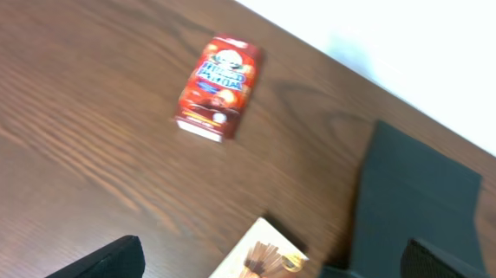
**Question:** From the image, estimate how long the red snack packet at column 217, row 91 really is.
1) 98 mm
2) 143 mm
**Answer:** 2

**Question:** width of the red snack packet at column 217, row 91?
1) 18 mm
2) 38 mm
3) 79 mm
4) 9 mm
**Answer:** 3

